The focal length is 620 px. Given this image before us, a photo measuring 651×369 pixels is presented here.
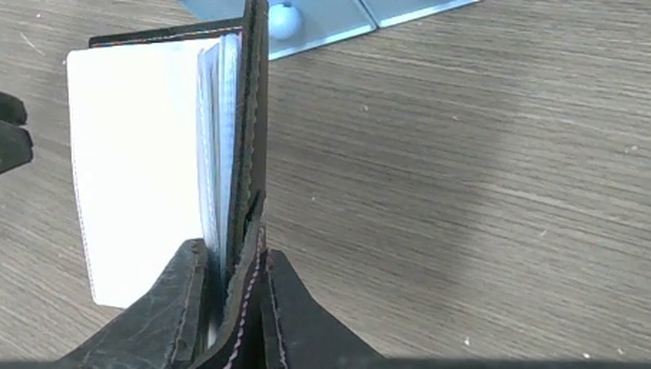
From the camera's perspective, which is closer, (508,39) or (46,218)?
(508,39)

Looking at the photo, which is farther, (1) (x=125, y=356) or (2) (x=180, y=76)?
(2) (x=180, y=76)

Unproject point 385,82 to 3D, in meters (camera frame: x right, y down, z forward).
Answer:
(0.029, -0.051, 0.317)

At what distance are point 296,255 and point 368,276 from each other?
1.51 inches

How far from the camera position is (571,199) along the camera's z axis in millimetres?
272

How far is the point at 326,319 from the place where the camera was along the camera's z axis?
98 millimetres

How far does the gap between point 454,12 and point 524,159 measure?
0.274ft

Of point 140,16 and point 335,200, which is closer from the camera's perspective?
point 335,200

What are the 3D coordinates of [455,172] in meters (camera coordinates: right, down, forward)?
(0.058, -0.005, 0.292)

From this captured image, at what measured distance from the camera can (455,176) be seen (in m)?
0.291

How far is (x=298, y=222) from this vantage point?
1.026 feet

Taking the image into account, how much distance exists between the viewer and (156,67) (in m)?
0.183

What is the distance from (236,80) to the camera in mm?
122

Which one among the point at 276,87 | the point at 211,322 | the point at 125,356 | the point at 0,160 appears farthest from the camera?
the point at 276,87

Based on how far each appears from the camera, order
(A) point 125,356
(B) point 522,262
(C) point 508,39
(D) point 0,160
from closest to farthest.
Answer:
(A) point 125,356
(D) point 0,160
(B) point 522,262
(C) point 508,39

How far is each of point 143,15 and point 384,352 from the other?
26.0cm

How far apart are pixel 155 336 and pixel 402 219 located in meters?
0.217

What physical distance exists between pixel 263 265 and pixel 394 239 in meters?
0.173

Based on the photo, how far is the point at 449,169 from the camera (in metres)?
0.294

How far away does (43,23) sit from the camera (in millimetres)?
428

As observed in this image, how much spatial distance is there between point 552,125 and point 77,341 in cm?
27.4

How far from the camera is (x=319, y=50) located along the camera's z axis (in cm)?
33.6

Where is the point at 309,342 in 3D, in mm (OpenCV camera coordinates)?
(-2, 23, 88)
